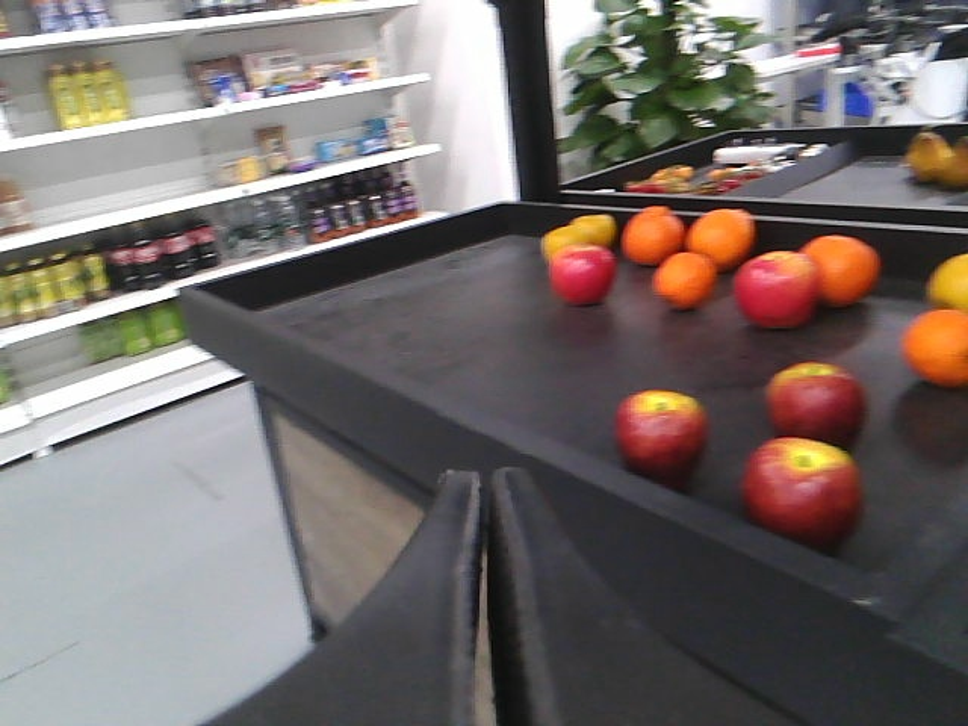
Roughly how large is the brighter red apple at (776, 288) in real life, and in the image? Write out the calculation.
Physical size ≈ 9.2 cm
Opposite edges: (776, 251), (776, 327)
Apparent size = 327 - 251 = 76 px
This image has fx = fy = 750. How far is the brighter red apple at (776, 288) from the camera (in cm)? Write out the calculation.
Distance from the camera = focal length · physical size / apparent size = 750 · 9.2 / 76 = 90.8 cm
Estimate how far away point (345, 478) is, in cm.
110.8
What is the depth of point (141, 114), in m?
2.92
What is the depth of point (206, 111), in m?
2.81
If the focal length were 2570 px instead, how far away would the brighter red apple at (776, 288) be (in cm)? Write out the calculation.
Distance from the camera = focal length · physical size / apparent size = 2570 · 9.2 / 76 = 311.1 cm
